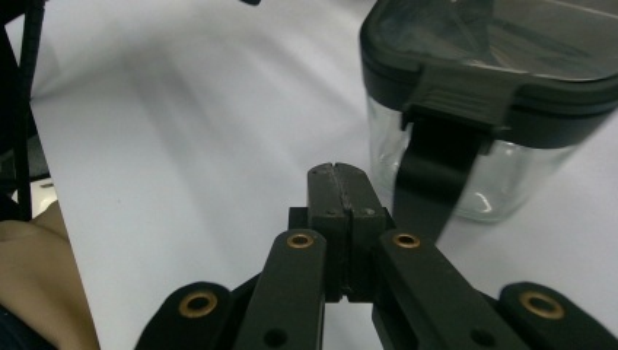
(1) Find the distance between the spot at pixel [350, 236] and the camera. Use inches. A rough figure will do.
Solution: about 3 inches
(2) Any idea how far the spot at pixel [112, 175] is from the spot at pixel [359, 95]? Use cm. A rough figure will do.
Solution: about 18 centimetres
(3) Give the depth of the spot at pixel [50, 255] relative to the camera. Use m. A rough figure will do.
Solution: about 0.22 metres
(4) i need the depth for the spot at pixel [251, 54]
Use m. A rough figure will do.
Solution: about 0.25 metres
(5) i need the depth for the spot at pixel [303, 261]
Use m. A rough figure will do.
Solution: about 0.06 metres
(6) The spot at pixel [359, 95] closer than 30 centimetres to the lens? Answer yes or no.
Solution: yes
